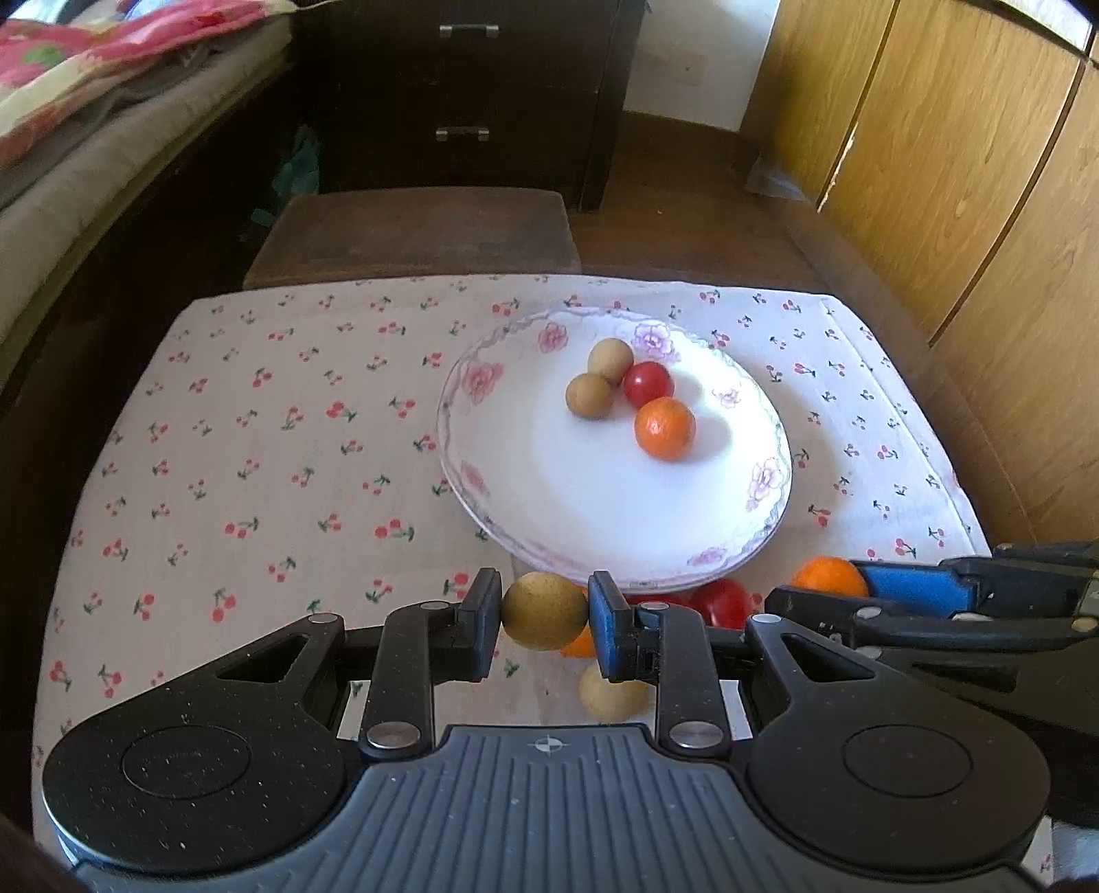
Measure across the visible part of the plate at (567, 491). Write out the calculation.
Physical size: about 17.9 cm
Opposite edges: (440, 401), (788, 498)
Apparent size = sqrt((788 - 440)^2 + (498 - 401)^2) = 361 px
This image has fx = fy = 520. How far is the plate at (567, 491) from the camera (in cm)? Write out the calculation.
Depth = focal length * physical size / apparent size = 520 * 17.9 / 361 = 25.8 cm
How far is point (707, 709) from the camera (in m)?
0.07
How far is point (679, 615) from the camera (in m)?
0.10
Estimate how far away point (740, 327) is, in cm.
36.7
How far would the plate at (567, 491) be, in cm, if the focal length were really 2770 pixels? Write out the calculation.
Depth = focal length * physical size / apparent size = 2770 * 17.9 / 361 = 137.3 cm
